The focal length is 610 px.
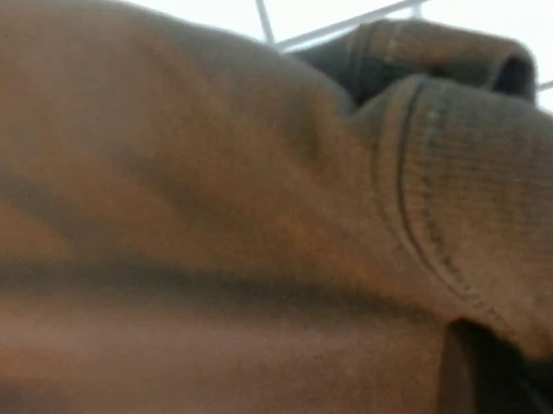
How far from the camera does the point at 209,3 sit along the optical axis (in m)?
0.200

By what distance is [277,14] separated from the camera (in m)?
0.203

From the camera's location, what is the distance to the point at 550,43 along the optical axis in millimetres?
215

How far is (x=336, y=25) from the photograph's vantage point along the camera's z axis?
20.4cm

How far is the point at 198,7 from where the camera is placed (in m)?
0.199
